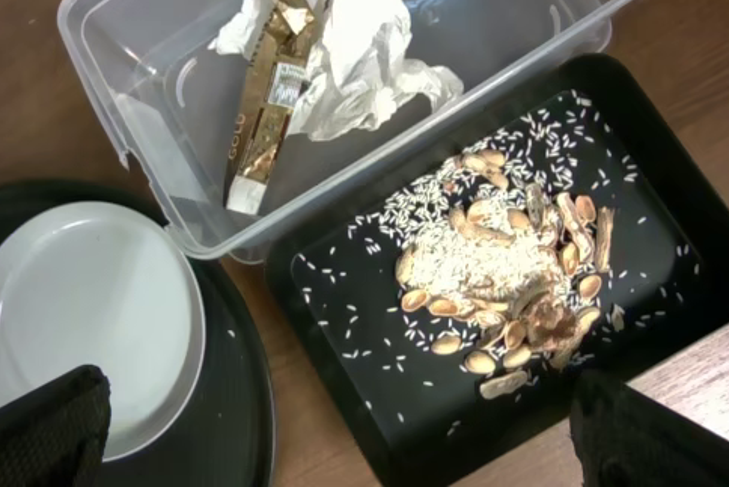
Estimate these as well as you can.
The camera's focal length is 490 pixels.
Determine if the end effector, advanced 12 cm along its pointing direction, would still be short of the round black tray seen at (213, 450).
yes

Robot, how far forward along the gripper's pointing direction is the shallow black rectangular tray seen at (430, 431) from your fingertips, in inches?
6.8 in along the approach axis.

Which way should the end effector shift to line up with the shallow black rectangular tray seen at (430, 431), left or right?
Right, no doubt.

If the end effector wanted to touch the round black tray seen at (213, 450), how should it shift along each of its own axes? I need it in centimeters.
Move 9.2 cm to the left, 23.0 cm down and 17.8 cm forward.

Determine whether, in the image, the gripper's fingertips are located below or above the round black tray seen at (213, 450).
In the image, the gripper's fingertips are above the round black tray seen at (213, 450).

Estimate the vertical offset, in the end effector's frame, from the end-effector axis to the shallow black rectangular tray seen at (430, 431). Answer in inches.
Move 8.1 in down.

